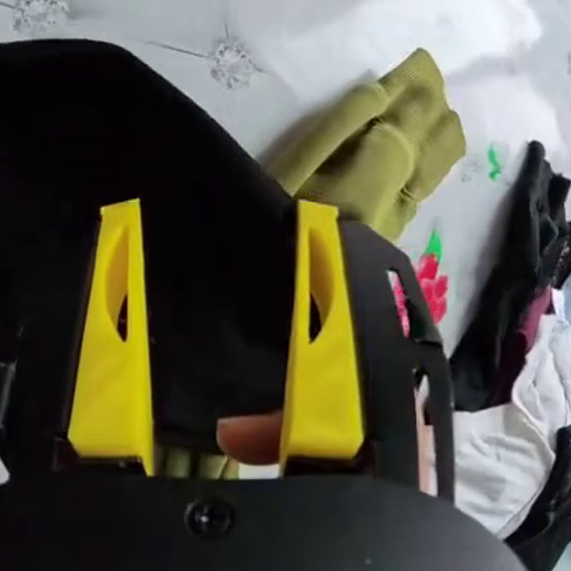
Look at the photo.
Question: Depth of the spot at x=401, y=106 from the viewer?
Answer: 21.9 cm

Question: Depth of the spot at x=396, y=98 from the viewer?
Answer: 21.7 cm

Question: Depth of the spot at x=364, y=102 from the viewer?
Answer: 20.2 cm

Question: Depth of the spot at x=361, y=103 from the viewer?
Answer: 20.2 cm

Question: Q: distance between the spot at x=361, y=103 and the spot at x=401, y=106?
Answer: 3.5 cm

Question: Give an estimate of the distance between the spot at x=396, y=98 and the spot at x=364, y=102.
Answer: 3.0 cm

